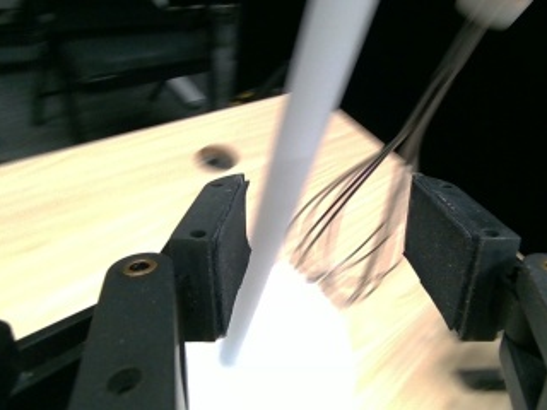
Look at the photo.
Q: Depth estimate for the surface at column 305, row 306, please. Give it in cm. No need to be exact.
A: 35 cm.
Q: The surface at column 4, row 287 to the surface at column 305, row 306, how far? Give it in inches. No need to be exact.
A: 10 in.
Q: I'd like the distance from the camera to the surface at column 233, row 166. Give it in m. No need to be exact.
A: 0.47 m.
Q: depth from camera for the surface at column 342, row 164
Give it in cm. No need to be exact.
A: 53 cm.
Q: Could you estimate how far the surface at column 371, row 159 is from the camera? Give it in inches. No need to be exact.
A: 22 in.
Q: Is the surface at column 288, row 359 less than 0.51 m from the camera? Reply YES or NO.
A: YES.
